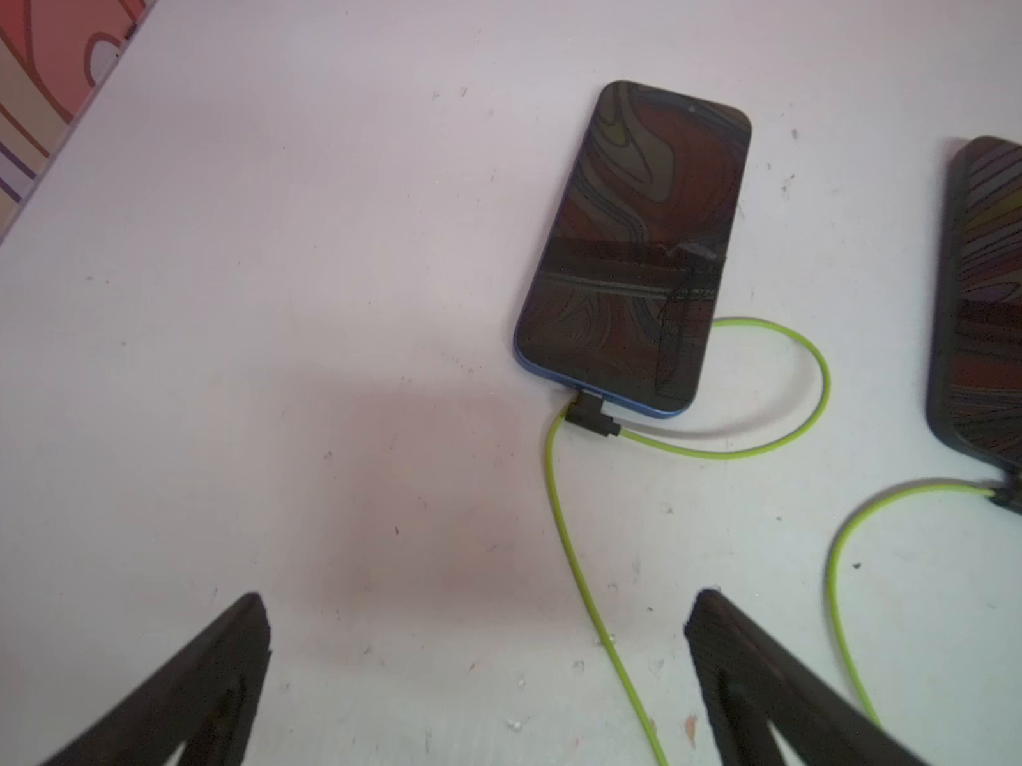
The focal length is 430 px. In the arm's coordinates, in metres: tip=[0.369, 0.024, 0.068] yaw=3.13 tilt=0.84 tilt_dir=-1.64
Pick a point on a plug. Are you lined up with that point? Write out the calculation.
Plug: at (590, 414)
Where the gripper would land if lowered vertically: (465, 595)
Gap right in the image ≈ 0.046 m
Gap up in the image ≈ 0.059 m
Image right, in the arm's axes = (cos(yaw), sin(yaw)) = (cos(3.13), sin(3.13)) = (-1.000, 0.012)
Image up, in the arm's axes = (-sin(yaw), cos(yaw)) = (-0.012, -1.000)
Move = gap right · image right + gap up · image up = 0.046 · (-1.000, 0.012) + 0.059 · (-0.012, -1.000) = (-0.047, -0.058) m
Goal = tip + move = (0.369, 0.024) + (-0.047, -0.058) = (0.322, -0.034) m
Length of the move = √((-0.047)² + (-0.058)²) = 0.075 m
Lined up (within 0.02 m)? 0.075 ≥ 0.02, so no
